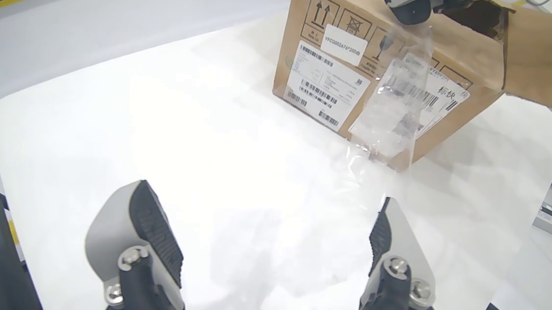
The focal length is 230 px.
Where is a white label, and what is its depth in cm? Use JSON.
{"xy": [341, 44], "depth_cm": 25.7}
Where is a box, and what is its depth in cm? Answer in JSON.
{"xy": [491, 49], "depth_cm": 22.1}
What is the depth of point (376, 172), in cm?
34.1
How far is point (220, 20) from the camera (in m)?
1.503
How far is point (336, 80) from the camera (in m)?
0.294
